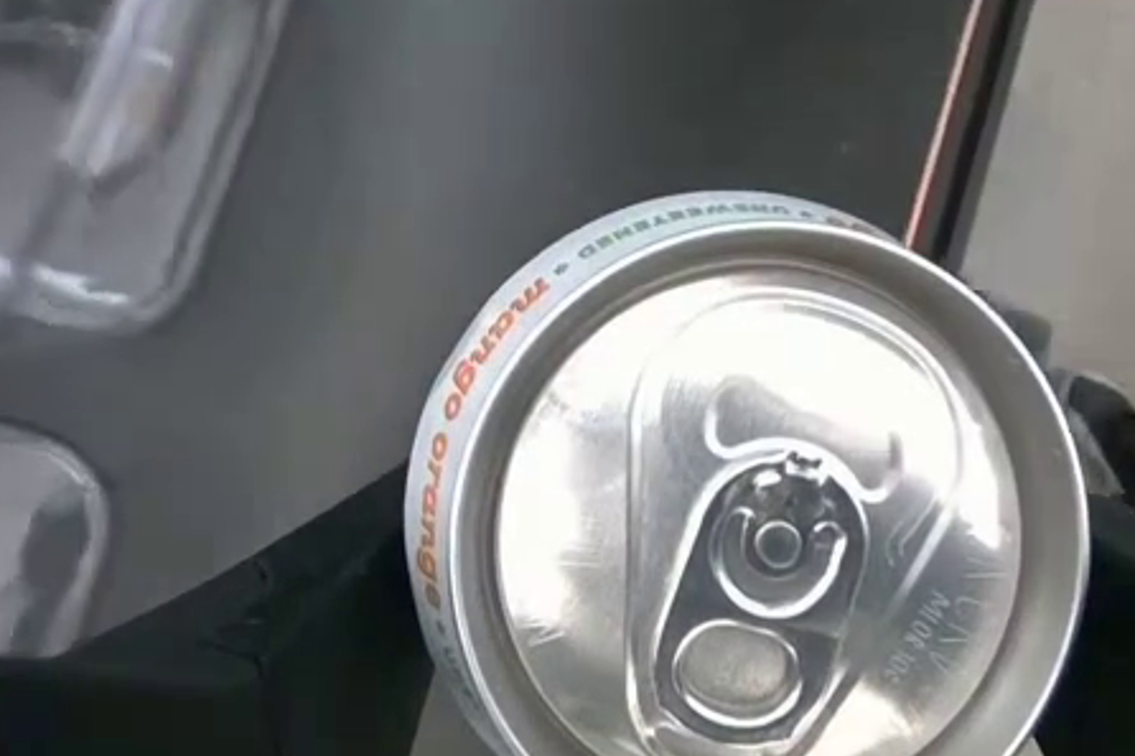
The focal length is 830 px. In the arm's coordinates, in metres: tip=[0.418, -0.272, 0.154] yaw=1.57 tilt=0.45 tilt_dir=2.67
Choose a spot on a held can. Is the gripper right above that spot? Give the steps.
Held can: at (752, 510)
Where the gripper would land: (703, 493)
Error right in the picture ≈ -0.008 m (as if seen from straight overhead; perspective puts the point's pixel right of the landing spot)
Error up in the picture ≈ 0.004 m
Picture right, in the arm's axes = (cos(yaw), sin(yaw)) = (cos(1.57), sin(1.57)) = (0.001, 1.000)
Picture up, in the arm's axes = (-sin(yaw), cos(yaw)) = (-1.000, 0.001)
Move = error right × picture right + error up × picture up = -0.008 × (0.001, 1.000) + 0.004 × (-1.000, 0.001) = (-0.004, -0.008) m
Target = tip + move = (0.418, -0.272) + (-0.004, -0.008) = (0.414, -0.280) m
Length of the move = √((-0.004)² + (-0.008)²) = 0.009 m
Lined up (within 0.02 m)? 0.009 < 0.02, so yes
